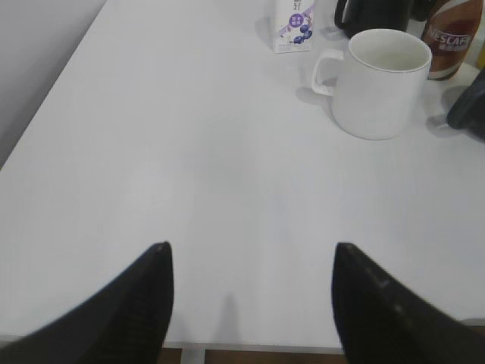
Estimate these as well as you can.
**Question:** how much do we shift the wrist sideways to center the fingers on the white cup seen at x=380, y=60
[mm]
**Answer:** Estimate: 148 mm to the right.

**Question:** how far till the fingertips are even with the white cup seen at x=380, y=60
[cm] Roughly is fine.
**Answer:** About 33 cm along the axis.

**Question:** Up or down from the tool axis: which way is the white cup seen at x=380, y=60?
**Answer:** The gripper should go up.

